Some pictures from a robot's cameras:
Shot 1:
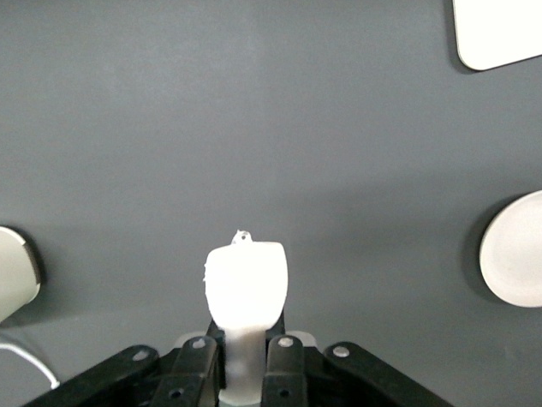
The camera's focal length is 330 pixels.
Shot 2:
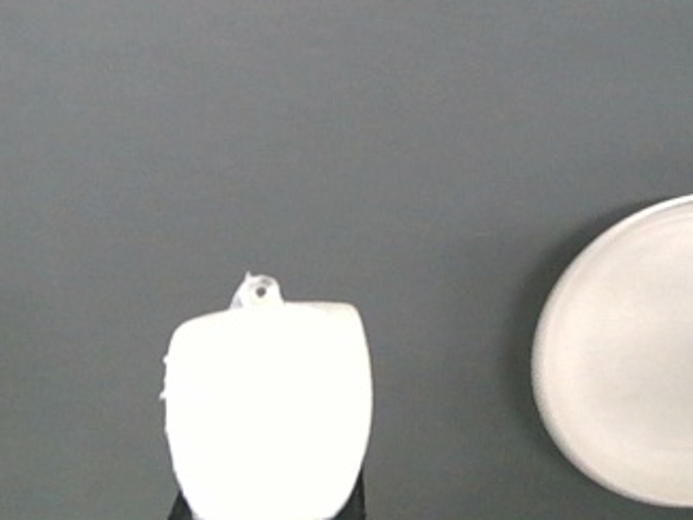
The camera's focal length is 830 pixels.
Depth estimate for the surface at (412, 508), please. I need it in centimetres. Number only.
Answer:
55.1
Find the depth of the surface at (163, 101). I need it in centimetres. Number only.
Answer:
47.4
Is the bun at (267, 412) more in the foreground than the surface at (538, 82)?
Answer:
Yep.
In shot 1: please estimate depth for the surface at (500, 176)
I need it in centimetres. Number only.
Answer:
50.7
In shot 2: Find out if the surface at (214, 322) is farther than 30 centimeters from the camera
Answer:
Nope.
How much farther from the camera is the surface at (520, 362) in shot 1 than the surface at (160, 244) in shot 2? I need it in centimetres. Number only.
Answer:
9.1
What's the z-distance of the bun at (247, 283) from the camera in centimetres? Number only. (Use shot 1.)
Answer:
13.0
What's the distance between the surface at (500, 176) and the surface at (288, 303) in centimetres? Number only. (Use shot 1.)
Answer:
39.1
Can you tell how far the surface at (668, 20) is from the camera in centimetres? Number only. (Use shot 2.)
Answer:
45.4
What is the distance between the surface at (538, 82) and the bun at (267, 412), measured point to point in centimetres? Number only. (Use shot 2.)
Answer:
37.9
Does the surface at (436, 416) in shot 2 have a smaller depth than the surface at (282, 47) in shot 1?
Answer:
Nope.
